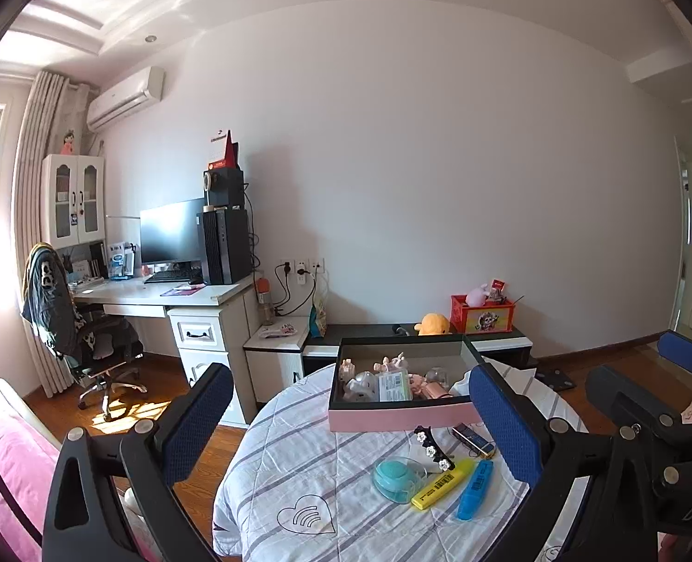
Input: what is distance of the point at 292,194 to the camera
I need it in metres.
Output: 1.521
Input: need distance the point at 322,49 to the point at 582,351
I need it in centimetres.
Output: 278.5
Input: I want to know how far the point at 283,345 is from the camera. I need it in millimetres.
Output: 1307
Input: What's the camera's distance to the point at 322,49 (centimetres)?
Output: 132.1
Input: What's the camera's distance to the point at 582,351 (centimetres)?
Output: 157.5
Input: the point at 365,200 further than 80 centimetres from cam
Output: yes
